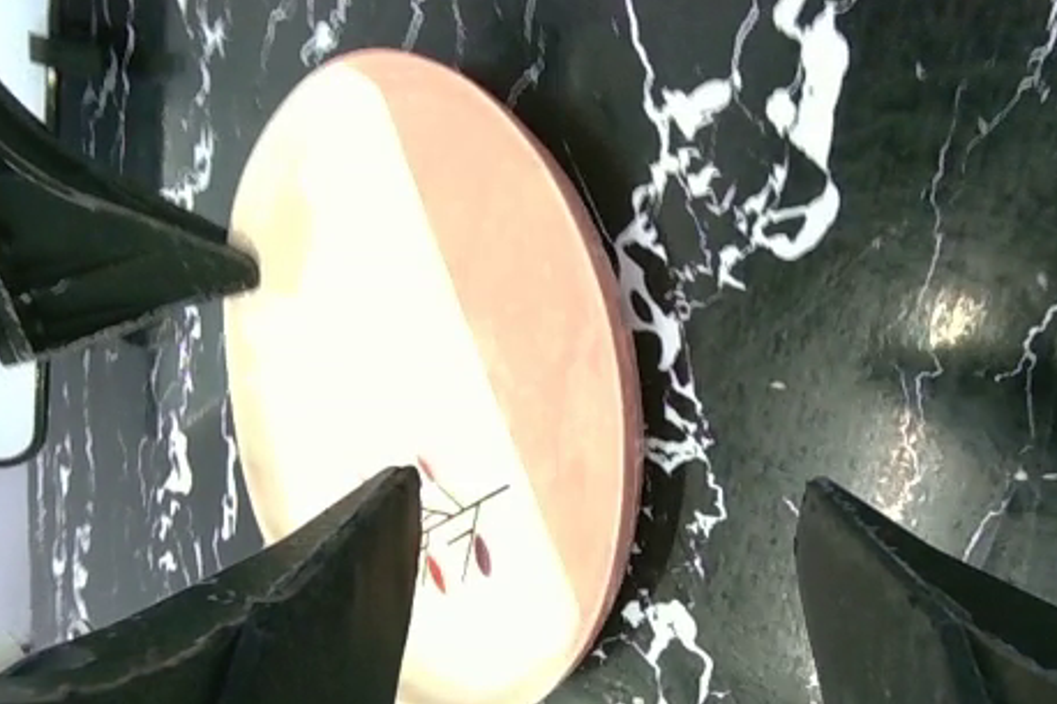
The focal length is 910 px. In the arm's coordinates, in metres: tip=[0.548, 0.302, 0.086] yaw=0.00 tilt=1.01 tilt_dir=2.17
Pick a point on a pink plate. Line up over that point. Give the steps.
Pink plate: at (430, 326)
Where the gripper would land: (810, 437)
Gap right in the image ≈ -0.122 m
Gap up in the image ≈ 0.022 m
Image right, in the arm's axes = (cos(yaw), sin(yaw)) = (cos(0.00), sin(0.00)) = (1.000, 0.000)
Image up, in the arm's axes = (-sin(yaw), cos(yaw)) = (0.000, 1.000)
Move = gap right · image right + gap up · image up = -0.122 · (1.000, 0.000) + 0.022 · (0.000, 1.000) = (-0.122, 0.022) m
Goal = tip + move = (0.548, 0.302) + (-0.122, 0.022) = (0.426, 0.324) m
Length of the move = √((-0.122)² + 0.022²) = 0.124 m
Lined up to begin with (within 0.02 m)? 0.124 ≥ 0.02, so no
